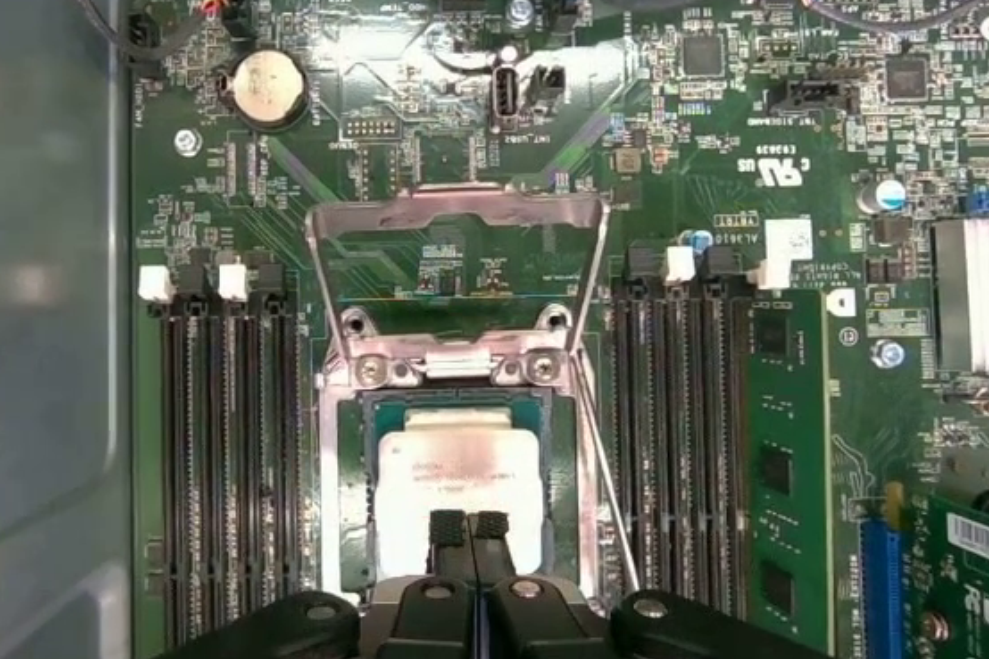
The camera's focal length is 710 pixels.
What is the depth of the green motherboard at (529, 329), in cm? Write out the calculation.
Real span ≈ 22.6 cm
Edges: (134, 320), (959, 340)
Span in pixels = √((959 - 134)² + (340 - 320)²) = 825 px
Distance = focal length · real span / span in pixels = 710 · 22.6 / 825 = 19.4 cm
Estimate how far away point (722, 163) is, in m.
0.199
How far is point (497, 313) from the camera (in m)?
0.197
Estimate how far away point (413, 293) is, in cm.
19.7
